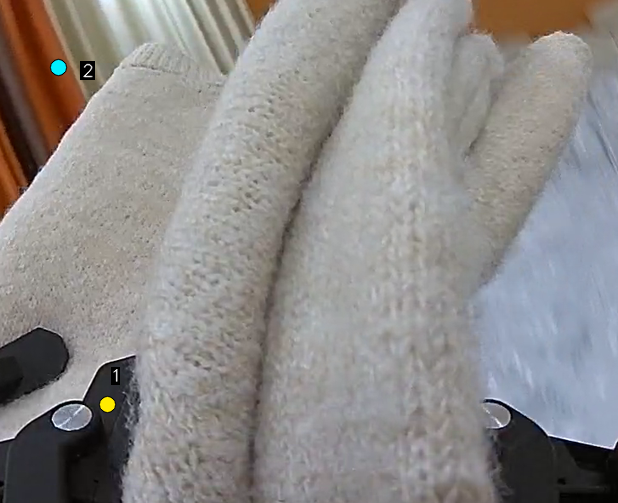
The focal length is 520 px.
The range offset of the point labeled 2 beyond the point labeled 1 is 1.57 meters.
